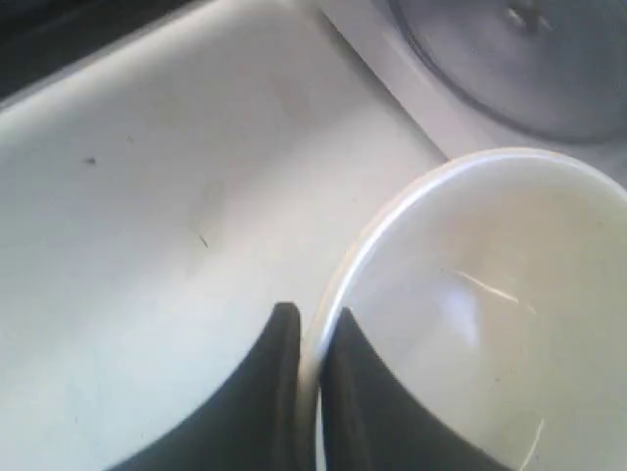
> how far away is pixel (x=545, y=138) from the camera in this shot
26.6 cm from the camera.
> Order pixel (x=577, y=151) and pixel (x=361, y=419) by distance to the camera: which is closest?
Pixel (x=361, y=419).
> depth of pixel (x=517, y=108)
Looks like 27.1 cm.
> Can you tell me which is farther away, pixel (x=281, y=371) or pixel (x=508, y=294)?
It's pixel (x=508, y=294).
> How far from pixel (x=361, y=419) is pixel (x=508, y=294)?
Best guess: 11.9 cm.
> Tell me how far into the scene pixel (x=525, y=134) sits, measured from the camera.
Close to 27.5 cm.
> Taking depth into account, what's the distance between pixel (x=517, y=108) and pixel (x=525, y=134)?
Roughly 1.6 cm.
